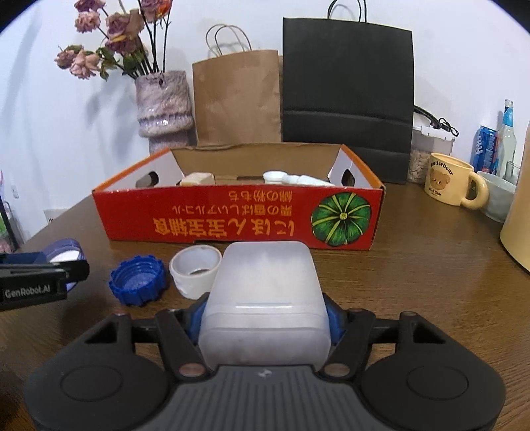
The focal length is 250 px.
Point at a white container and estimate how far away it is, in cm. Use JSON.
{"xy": [265, 315], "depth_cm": 9.1}
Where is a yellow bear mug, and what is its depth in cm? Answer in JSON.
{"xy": [450, 177], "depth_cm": 34.4}
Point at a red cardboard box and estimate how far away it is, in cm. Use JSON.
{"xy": [142, 204], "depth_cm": 24.9}
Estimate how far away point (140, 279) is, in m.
0.208
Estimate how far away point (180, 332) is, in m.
0.076
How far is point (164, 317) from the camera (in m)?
0.086
